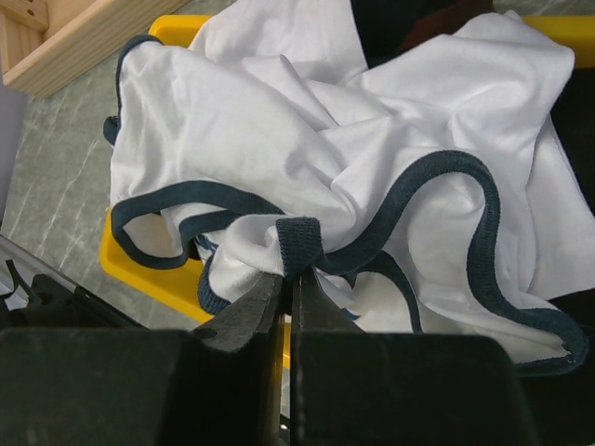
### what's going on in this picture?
a dark gripper is at a bunched-up white garment with dark teal trim, which lies over a yellow-edged container with other fabric in it.

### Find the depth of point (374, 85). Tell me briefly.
The camera is 7.8 inches from point (374, 85).

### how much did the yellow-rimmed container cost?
can't tell from the photo

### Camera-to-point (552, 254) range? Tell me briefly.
Depth: 6.8 inches.

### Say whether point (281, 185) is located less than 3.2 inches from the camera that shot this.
no

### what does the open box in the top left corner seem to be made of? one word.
wood

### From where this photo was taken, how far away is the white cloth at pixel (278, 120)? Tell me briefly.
That's 7.5 inches.

